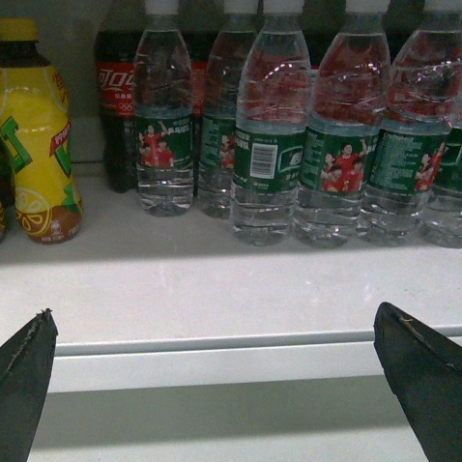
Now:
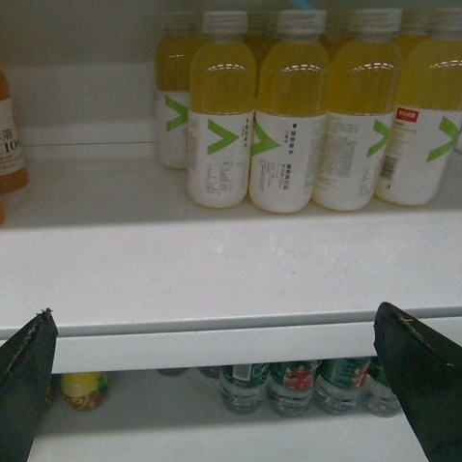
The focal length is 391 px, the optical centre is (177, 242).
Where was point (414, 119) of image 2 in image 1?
out of view
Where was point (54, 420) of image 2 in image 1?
[4, 251]
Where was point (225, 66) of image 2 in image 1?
out of view
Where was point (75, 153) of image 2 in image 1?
out of view
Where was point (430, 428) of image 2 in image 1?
on the gripper
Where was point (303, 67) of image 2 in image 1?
out of view
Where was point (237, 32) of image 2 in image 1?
out of view
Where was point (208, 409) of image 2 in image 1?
[214, 243]
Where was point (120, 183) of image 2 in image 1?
out of view
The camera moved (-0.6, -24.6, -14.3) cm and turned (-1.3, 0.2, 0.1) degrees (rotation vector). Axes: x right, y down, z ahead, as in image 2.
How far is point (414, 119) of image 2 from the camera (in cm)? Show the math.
Same point in image 1: out of view, so can't triangulate
Estimated depth ≈ 37.5 cm
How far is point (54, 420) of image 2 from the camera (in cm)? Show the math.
Same point in image 1: (4, 251)
Lens distortion: small
With the camera's turn undone = (4, 251) rotated by (1.3, -0.2, -0.1) degrees = (2, 242)
Parallax in y = 242 − 420 = -178 px
Pixels from centre = 242 − 242 = 0 px
Depth = (focal length × move down − pixels from centre × move ahead) ÷ parallax = (391 × (-24.6) − 0 × (-14.3)) ÷ (-178) = (-9618.6 − 0) ÷ (-178) = -9618.6 ÷ (-178) = 54.0 cm
